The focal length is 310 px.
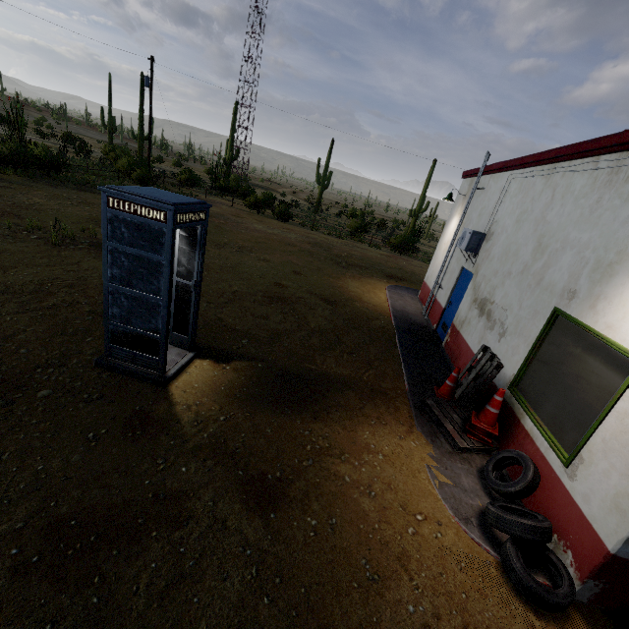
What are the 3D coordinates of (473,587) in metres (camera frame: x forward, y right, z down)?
(3.29, 1.66, 2.85)

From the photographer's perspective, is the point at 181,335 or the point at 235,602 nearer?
the point at 235,602

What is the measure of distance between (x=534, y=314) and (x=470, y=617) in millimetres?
4387

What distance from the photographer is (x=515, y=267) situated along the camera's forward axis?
21.0 ft

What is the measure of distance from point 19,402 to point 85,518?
6.54 ft

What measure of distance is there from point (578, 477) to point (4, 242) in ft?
41.8

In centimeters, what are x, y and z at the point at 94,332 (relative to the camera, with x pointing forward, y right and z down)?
(571, -399, 33)

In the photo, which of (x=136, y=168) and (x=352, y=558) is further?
(x=136, y=168)

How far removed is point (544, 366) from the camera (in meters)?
4.85

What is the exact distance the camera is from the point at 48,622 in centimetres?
233

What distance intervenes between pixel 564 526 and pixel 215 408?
4680 millimetres

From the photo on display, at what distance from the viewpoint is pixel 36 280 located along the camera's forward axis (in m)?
6.89

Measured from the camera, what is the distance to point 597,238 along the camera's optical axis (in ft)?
14.6

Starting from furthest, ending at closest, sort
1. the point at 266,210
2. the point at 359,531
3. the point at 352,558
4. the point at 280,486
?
the point at 266,210
the point at 280,486
the point at 359,531
the point at 352,558

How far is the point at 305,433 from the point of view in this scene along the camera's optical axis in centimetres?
470

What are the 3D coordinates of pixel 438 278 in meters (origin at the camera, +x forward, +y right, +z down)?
(10.95, 4.33, -1.25)

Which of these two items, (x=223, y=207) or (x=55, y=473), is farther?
(x=223, y=207)

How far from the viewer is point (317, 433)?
474 cm

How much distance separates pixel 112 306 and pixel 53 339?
1.64m

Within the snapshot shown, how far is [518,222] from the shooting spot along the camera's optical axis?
679cm

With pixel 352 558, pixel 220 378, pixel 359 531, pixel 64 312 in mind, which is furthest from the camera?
pixel 64 312

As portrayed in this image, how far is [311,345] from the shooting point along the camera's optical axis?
731cm

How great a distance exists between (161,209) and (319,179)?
43.5m
